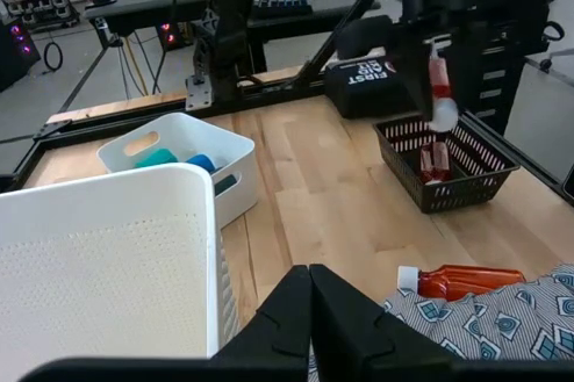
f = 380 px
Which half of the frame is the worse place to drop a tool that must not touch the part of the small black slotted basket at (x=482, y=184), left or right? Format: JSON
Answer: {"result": "right"}
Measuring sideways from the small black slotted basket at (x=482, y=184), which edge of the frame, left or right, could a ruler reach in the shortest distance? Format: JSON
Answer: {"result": "right"}
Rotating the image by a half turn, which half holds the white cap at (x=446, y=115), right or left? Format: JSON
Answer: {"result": "left"}
